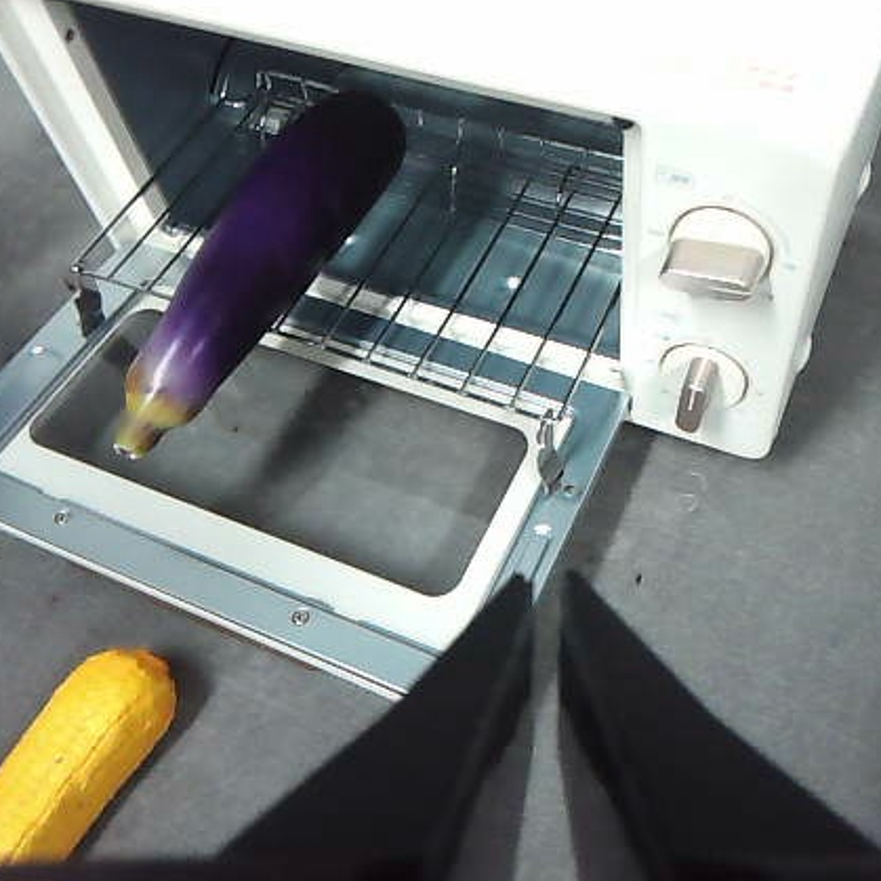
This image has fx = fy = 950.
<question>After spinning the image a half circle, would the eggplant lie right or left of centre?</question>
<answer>Right</answer>
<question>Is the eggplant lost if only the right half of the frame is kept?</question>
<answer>Yes</answer>
